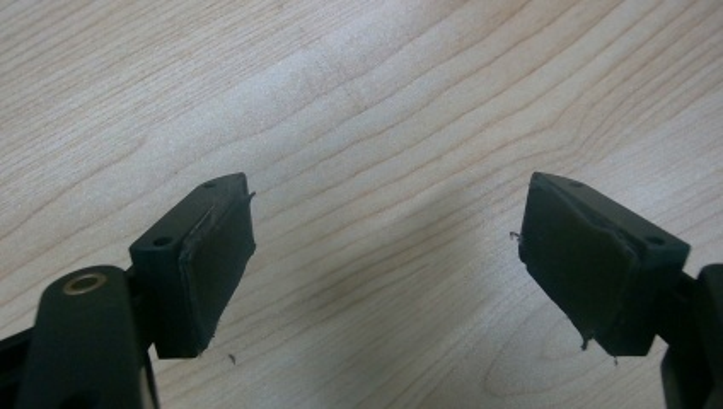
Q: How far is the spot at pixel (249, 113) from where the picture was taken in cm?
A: around 12.9cm
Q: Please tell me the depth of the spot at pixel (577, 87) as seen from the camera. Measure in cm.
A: around 13.0cm
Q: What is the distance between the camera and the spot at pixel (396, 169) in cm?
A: around 12.7cm
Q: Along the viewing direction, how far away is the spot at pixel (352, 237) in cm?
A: around 12.5cm
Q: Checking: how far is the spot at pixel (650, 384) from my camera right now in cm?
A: around 12.0cm
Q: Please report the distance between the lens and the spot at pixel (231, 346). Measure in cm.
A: around 12.2cm
